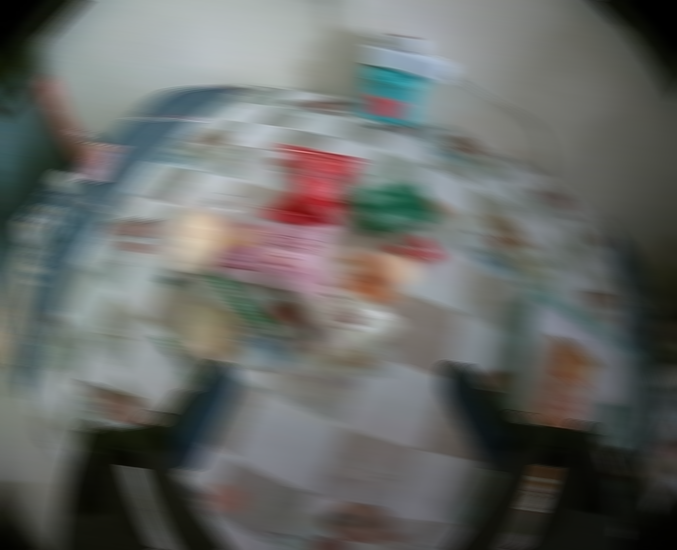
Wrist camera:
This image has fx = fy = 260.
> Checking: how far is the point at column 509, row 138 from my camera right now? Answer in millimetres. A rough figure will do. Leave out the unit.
318
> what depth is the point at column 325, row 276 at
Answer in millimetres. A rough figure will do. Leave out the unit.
182
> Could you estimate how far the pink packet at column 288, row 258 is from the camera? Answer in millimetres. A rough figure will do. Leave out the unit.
175
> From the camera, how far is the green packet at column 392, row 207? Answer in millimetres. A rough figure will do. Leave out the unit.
230
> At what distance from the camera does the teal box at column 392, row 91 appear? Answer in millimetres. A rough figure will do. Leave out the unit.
279
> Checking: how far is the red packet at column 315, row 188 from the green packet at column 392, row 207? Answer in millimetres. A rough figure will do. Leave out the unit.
72
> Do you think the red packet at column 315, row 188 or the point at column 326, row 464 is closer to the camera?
point at column 326, row 464
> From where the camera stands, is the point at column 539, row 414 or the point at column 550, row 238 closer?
point at column 539, row 414
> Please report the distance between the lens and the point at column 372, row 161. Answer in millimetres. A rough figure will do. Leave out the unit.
292
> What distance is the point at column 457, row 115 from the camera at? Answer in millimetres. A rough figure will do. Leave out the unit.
329
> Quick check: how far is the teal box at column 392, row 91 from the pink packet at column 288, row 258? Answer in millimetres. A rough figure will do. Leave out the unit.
299
